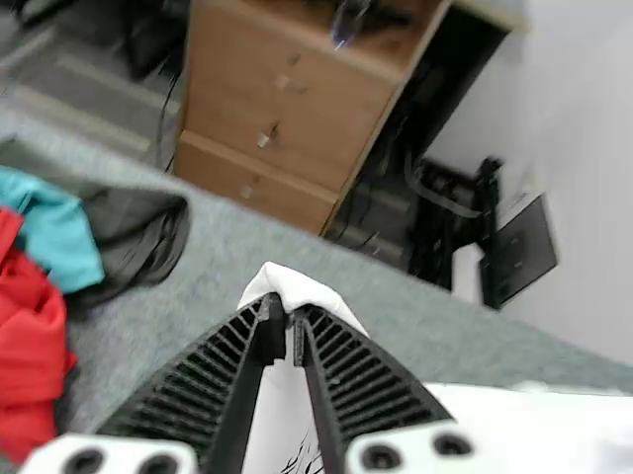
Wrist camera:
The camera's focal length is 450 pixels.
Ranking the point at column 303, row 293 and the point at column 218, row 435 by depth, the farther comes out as the point at column 303, row 293.
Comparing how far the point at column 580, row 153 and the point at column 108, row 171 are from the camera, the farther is the point at column 580, row 153.
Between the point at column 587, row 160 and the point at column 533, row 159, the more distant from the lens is the point at column 533, row 159.
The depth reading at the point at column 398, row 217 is 163.2 centimetres.
